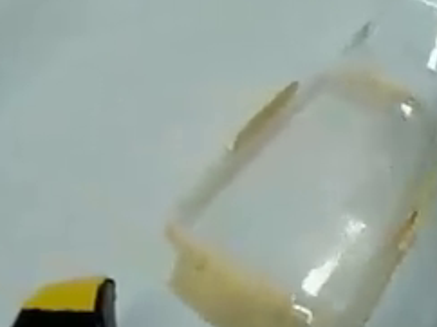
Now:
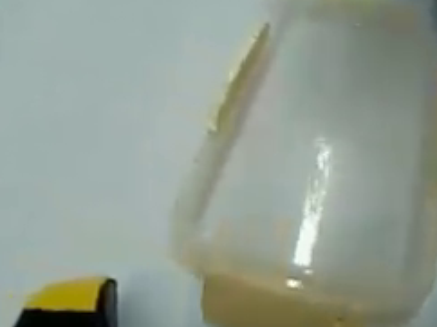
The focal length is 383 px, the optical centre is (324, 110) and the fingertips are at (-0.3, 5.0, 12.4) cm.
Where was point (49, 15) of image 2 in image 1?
[125, 23]
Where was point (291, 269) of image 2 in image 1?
[258, 271]
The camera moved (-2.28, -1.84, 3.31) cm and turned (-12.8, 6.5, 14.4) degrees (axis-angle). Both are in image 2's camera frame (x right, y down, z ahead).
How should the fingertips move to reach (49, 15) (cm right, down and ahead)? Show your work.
Same point in image 1: (125, 23)
Lens distortion: too large to triangulate
Depth ≈ 22.6 cm
Right of the camera ≈ -20.6 cm
Down from the camera ≈ -7.2 cm
Offset = (right, down, depth) - fingertips = (-20.6, -7.2, 22.6) - (-0.3, 5.0, 12.4) = (-20.3, -12.2, 10.2) cm
Would the fingertips close on that exact spot? no
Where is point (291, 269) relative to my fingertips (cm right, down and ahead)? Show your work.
Same point in image 1: (258, 271)
Lens distortion: large, but it mostly cancels out here
With the camera's turn undone = (258, 271) rotated by (12.8, -6.5, -14.4) degrees = (249, 196)
Disparity in y = 196 - 269 = -73 px
Pixels from centre = 196 - 110 = 86 px
Depth = (focal length · move down - pixels from centre · move ahead) / disparity = (383 · (-1.84) - 86 · 3.31) / (-73) = (-704.72 - 284.66) / (-73) = -989.38 / (-73) = 13.6 cm
Right of the camera ≈ -1.3 cm
Down from the camera ≈ 6.0 cm
Offset = (right, down, depth) - fingertips = (-1.3, 6.0, 13.6) - (-0.3, 5.0, 12.4) = (-1.0, 1.0, 1.2) cm
Would the fingertips close on that exact spot? maybe
